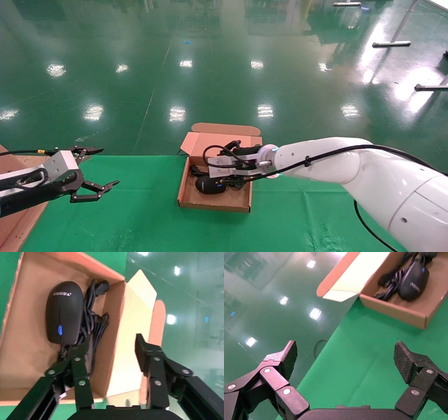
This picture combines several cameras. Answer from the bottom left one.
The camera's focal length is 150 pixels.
Checking: how far is the box near 23,357 from my camera right now? around 7.6 inches
Which is at less depth: the mouse near 62,311 or point 39,395? point 39,395
What's the camera's distance to point 56,297? around 7.9 inches
Determine the distance from the mouse near 62,311 to the box near 23,357. around 3.1 inches
Distance of point 106,341 from the lens? around 10.1 inches
